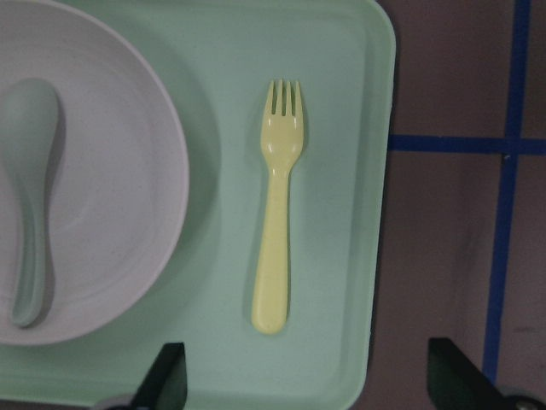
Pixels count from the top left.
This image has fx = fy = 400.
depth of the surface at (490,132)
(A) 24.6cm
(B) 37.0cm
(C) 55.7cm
A
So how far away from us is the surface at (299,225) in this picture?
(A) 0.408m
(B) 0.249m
B
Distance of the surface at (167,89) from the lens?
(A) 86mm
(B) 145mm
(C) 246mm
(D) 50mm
C
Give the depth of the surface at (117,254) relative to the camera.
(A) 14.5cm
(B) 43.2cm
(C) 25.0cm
C
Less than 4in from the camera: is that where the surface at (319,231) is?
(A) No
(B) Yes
A
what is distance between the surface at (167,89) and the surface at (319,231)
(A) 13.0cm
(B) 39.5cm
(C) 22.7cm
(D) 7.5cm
A
